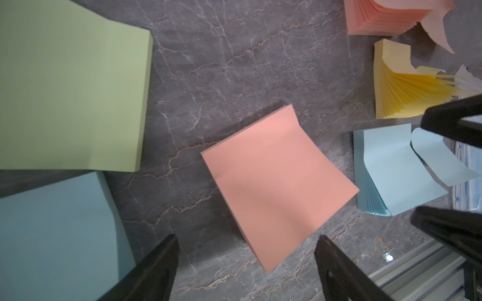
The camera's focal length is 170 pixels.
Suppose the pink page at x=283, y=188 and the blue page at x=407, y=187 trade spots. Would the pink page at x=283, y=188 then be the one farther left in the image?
no
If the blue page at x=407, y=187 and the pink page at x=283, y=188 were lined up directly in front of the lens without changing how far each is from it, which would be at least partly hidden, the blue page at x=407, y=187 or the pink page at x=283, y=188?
the blue page
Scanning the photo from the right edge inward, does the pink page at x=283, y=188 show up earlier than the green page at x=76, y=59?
yes
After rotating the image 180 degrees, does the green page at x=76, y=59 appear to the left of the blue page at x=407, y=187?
no
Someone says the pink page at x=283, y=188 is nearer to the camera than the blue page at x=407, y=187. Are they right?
yes
